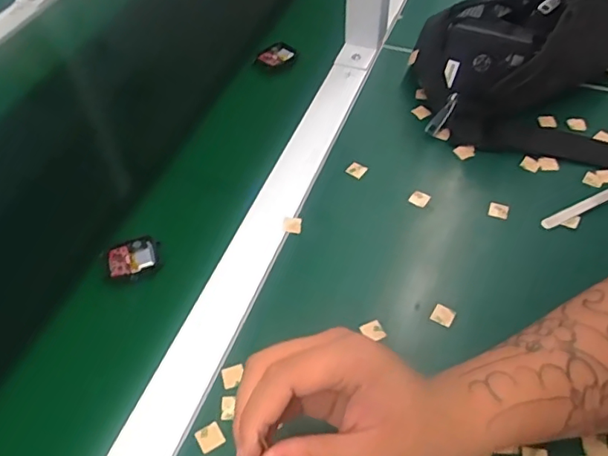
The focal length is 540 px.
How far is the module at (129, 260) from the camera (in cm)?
44.2
